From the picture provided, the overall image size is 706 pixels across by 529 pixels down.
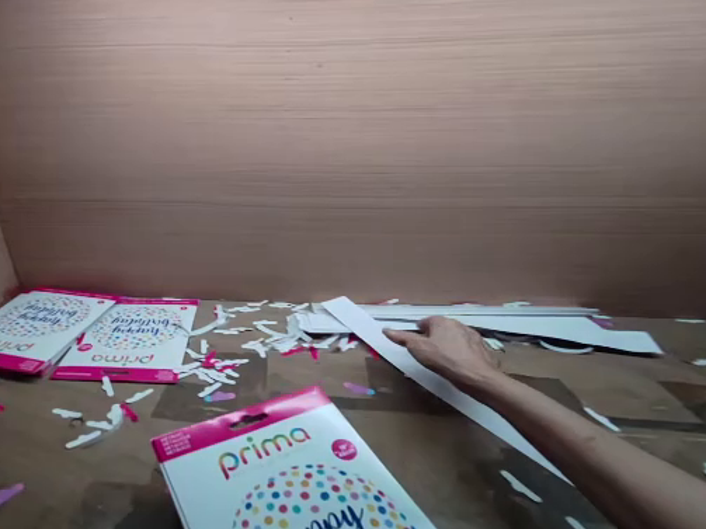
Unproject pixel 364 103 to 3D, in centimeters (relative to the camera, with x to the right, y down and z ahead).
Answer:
(1.1, -23.4, 49.7)

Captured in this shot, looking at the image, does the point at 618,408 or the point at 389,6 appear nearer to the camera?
the point at 389,6

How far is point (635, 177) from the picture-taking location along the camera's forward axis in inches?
24.37

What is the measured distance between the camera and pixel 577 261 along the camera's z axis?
0.686 m

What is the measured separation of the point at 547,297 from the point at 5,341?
2.360 feet

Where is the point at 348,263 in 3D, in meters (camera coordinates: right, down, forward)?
(-0.010, -0.002, 0.632)

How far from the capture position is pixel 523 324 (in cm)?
66.4

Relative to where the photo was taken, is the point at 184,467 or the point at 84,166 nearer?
the point at 184,467

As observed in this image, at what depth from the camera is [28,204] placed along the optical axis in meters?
0.487

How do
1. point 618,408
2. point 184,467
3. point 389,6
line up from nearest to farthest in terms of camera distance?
point 184,467, point 389,6, point 618,408

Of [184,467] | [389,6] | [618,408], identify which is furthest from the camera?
[618,408]

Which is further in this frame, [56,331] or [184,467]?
[56,331]

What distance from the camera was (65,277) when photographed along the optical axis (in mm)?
567

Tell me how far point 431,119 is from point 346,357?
1.216 ft

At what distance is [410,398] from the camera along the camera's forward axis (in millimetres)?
499

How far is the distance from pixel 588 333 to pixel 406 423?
1.050 ft

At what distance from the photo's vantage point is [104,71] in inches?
16.00

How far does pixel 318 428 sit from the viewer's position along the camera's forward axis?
0.341m

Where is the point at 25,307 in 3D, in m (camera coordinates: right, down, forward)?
(-0.438, 0.082, 0.511)

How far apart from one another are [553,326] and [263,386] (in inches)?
15.70

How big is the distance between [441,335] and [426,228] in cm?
21.9

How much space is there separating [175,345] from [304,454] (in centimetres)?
25.7

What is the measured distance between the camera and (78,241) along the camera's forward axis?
1.752ft
